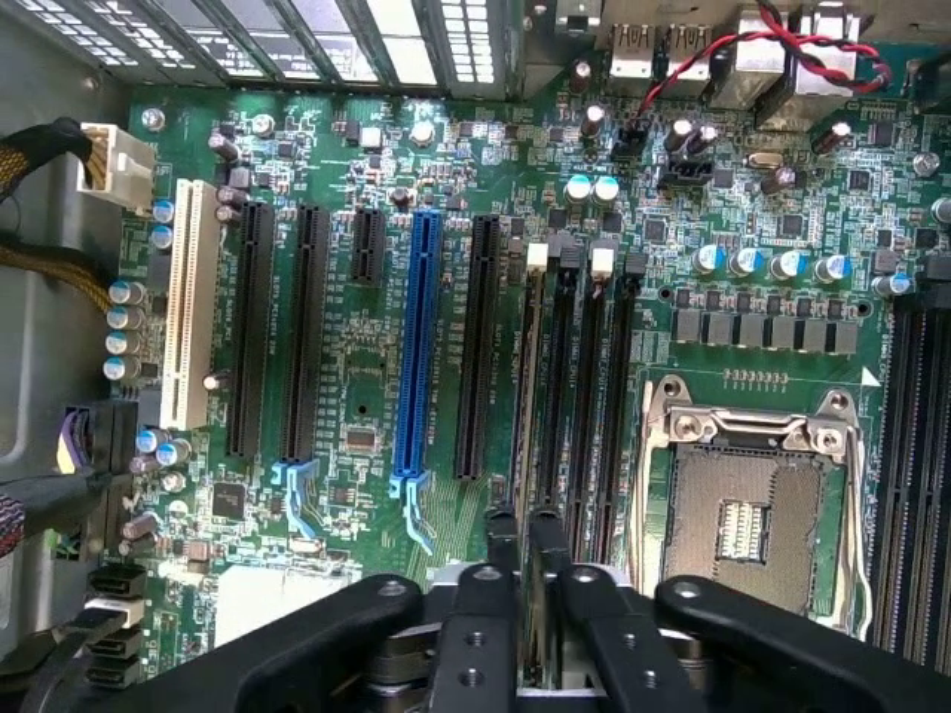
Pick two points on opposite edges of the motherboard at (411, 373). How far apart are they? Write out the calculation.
Real size: about 27.3 cm
Opposite edges: (117, 381), (889, 362)
Apparent size = sqrt((889 - 117)^2 + (381 - 362)^2) = 772 px
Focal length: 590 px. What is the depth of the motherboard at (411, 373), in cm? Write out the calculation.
Depth = focal length * real size / apparent size = 590 * 27.3 / 772 = 20.9 cm
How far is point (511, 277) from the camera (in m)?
0.205
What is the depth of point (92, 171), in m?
0.183
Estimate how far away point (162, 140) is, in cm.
21.2
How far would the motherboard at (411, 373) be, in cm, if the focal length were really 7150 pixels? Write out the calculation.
Depth = focal length * real size / apparent size = 7150 * 27.3 / 772 = 252.8 cm
